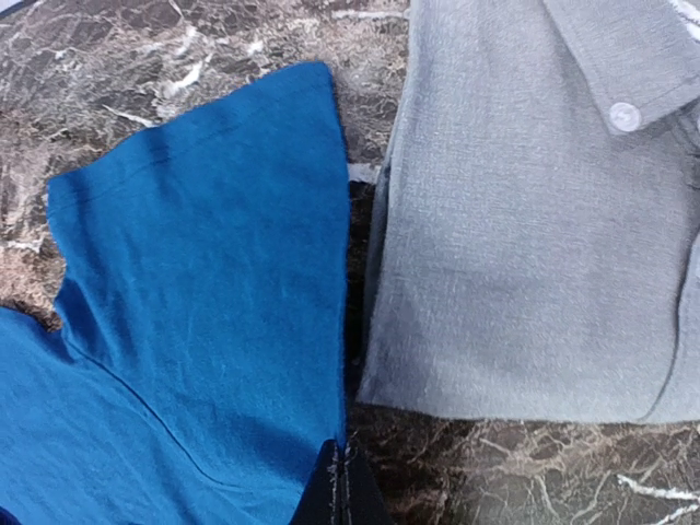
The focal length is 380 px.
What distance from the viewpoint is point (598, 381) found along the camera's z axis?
110 millimetres

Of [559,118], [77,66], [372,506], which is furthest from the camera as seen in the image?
[77,66]

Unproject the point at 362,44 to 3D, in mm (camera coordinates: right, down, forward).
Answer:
(10, -100, 151)

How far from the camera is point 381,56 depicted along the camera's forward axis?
150 mm

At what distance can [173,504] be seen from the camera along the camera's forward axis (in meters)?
0.165

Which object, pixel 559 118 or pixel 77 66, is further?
pixel 77 66

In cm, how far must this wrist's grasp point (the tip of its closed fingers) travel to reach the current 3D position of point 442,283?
6.6

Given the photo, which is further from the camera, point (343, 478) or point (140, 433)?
point (140, 433)

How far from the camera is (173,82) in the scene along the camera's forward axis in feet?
0.545

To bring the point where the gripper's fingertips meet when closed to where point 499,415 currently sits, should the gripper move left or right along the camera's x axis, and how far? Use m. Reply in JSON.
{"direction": "right", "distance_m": 0.057}

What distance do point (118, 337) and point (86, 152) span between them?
10.8 cm

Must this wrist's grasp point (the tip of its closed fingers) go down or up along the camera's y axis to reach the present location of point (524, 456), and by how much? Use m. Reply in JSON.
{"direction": "down", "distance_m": 0.037}

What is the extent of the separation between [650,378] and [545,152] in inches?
3.80

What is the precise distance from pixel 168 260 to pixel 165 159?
0.163ft

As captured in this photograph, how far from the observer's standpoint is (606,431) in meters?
0.136

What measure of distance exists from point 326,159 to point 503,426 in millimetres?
140

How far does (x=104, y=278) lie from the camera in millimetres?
165

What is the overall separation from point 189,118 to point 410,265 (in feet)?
0.411

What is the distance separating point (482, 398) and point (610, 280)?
2.51 inches

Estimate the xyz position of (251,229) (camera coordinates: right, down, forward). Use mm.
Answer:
(-38, -15, 157)

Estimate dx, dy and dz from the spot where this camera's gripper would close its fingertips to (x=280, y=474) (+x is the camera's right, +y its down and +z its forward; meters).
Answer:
(-0.027, 0.042, 0.054)

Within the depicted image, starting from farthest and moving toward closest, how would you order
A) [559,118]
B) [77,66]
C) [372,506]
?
[77,66]
[559,118]
[372,506]

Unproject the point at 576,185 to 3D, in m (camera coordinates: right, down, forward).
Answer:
(0.086, -0.028, 0.115)

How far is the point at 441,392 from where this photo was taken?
0.125 metres

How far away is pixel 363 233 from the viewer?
15.3cm

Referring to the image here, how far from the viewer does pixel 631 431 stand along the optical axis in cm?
13.4

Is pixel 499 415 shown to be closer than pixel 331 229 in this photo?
Yes
